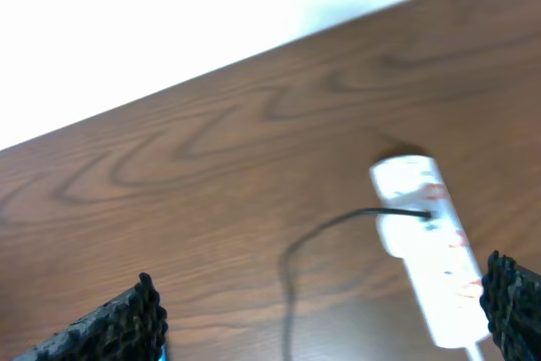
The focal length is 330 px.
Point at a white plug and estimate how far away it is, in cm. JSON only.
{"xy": [428, 242], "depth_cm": 32.3}
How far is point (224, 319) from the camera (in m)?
0.400
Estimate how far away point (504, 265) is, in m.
0.083
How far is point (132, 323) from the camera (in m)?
0.081
